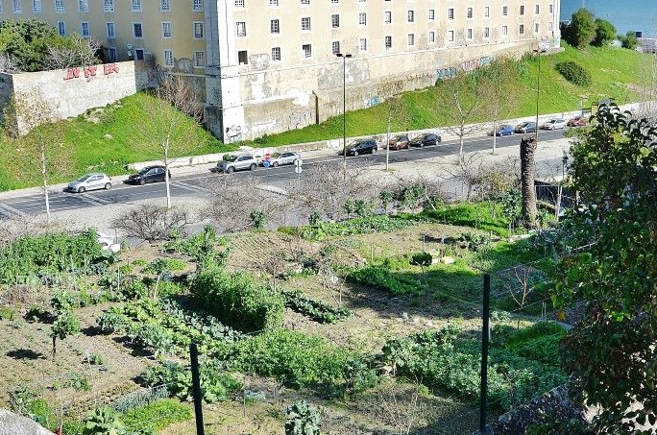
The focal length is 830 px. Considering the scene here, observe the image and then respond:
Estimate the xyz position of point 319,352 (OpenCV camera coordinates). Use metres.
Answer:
(-0.18, 2.72, 16.67)

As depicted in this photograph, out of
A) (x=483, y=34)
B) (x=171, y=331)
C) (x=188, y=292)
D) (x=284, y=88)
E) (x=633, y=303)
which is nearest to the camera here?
(x=633, y=303)

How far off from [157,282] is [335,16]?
3537 centimetres

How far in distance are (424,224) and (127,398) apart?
16569 millimetres

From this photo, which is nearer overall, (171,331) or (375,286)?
(171,331)

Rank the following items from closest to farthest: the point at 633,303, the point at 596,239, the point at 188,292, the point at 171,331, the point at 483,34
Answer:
the point at 633,303 < the point at 596,239 < the point at 171,331 < the point at 188,292 < the point at 483,34

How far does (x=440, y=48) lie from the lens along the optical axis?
61.2 meters

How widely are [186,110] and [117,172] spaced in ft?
23.1

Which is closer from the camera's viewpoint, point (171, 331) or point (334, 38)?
point (171, 331)

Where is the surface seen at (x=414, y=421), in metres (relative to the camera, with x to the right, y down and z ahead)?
(1.39, 3.29, 13.37)

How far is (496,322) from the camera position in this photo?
1891 cm

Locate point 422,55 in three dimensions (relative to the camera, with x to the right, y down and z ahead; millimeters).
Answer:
(6765, -11690, 60067)

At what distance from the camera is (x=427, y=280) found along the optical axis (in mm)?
22617

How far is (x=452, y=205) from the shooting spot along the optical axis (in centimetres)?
3235

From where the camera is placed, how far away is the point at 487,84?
200 feet

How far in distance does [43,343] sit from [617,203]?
1401cm

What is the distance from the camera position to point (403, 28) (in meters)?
58.1

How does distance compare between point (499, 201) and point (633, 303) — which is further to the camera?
point (499, 201)

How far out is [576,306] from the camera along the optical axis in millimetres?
20096

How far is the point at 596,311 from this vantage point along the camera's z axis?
6.99m

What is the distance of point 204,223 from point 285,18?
2175cm

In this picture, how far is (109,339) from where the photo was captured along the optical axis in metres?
18.3

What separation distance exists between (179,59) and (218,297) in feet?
105
